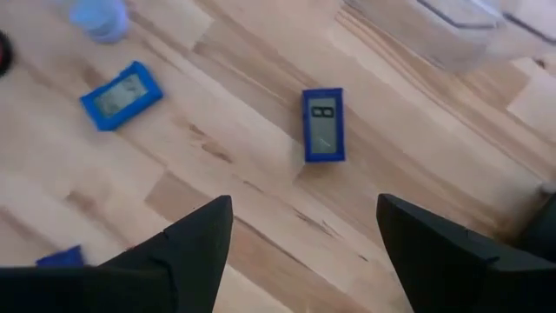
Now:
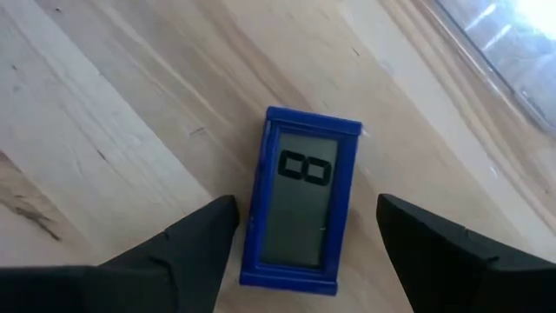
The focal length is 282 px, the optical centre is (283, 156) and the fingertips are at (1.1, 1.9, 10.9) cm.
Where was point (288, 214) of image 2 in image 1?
[317, 131]
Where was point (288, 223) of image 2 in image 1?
[318, 134]
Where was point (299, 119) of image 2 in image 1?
[316, 92]
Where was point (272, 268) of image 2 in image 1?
[315, 153]
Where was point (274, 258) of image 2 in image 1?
[316, 149]
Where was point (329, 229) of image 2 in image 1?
[338, 135]
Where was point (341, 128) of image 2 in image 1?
[335, 91]
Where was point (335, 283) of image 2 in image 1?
[344, 156]
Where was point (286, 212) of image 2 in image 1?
[316, 130]
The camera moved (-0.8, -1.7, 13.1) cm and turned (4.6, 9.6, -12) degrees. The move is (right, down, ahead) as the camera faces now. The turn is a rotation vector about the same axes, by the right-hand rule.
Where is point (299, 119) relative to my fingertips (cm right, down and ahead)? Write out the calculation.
Same point in image 1: (316, 92)
Lens distortion: small
Corrected for the turn = (316, 92) rotated by (-4.6, -9.6, 12) degrees = (279, 119)
Disparity in x = 279 - 299 = -20 px
Pixels from centre = 279 - 283 = -4 px
Depth = (focal length * move right - pixels from centre * move ahead) / disparity = (282 * (-0.8) - (-4) * 13.1) / (-20) = (-225.6 - (-52.4)) / (-20) = -173.2 / (-20) = 8.7 cm
Right of the camera = (x - centre x) * depth / focal length = (299 - 283) * 8.7 / 282 = 0.5 cm
Down from the camera = (y - centre y) * depth / focal length = (119 - 156) * 8.7 / 282 = -1.1 cm
From the fingertips = (right, down, depth) - fingertips = (0.5, -1.1, 8.7) - (1.1, 1.9, 10.9) = (-0.6, -3.0, -2.2) cm
Would the fingertips close on that exact spot? no
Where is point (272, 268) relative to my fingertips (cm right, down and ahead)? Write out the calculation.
Same point in image 1: (315, 153)
Lens distortion: small
Corrected for the turn = (315, 153) rotated by (-4.6, -9.6, 12) degrees = (265, 177)
Disparity in y = 177 - 268 = -91 px
Pixels from centre = 177 - 156 = 21 px
Depth = (focal length * move down - pixels from centre * move ahead) / disparity = (282 * (-1.7) - 21 * 13.1) / (-91) = (-479.4 - 275.1) / (-91) = -754.5 / (-91) = 8.3 cm
Right of the camera = (x - centre x) * depth / focal length = (272 - 283) * 8.3 / 282 = -0.3 cm
Down from the camera = (y - centre y) * depth / focal length = (268 - 156) * 8.3 / 282 = 3.3 cm
From the fingertips = (right, down, depth) - fingertips = (-0.3, 3.3, 8.3) - (1.1, 1.9, 10.9) = (-1.4, 1.4, -2.6) cm
Would the fingertips close on that exact spot? maybe
